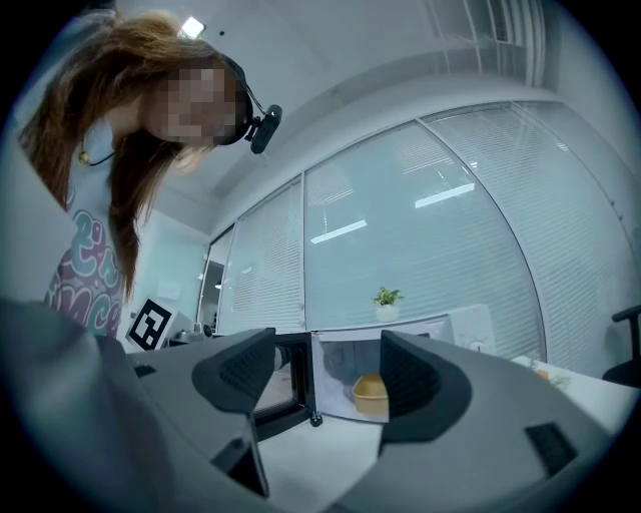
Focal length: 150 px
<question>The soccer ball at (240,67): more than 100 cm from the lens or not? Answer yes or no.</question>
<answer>I don't see the soccer ball anywhere in the frame.</answer>
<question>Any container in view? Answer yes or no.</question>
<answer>Yes.</answer>
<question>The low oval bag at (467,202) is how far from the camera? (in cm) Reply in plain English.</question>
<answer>I can't see the low oval bag here.</answer>
